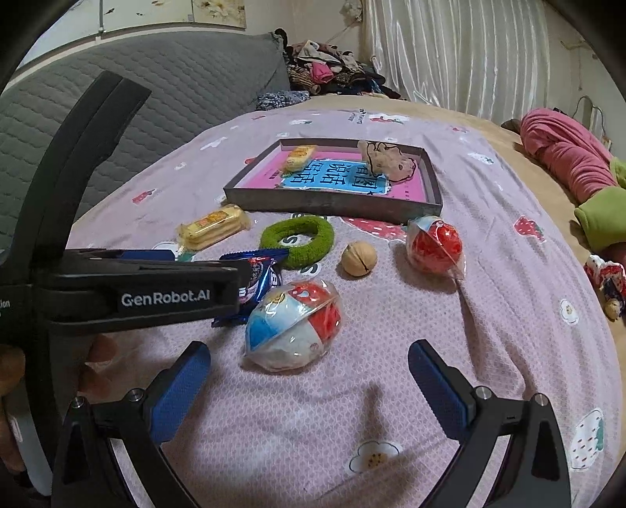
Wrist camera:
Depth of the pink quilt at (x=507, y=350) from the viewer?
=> Around 13.4 centimeters
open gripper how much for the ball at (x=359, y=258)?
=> Around 3.0 centimeters
